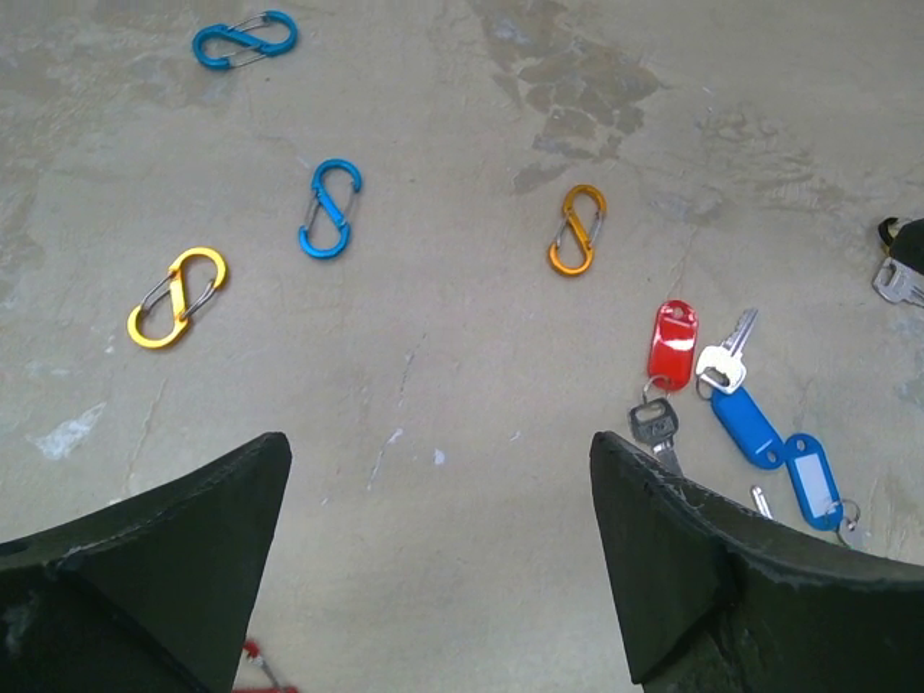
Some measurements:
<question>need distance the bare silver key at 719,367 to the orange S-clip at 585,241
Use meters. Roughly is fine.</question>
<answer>0.09 meters</answer>
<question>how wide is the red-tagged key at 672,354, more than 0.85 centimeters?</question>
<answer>yes</answer>
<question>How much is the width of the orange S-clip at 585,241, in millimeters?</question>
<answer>19 millimeters</answer>
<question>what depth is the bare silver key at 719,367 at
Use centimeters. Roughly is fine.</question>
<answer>29 centimeters</answer>
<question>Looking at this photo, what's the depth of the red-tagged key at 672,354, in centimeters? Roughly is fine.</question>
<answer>28 centimeters</answer>
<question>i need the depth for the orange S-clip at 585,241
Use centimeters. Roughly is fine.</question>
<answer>29 centimeters</answer>
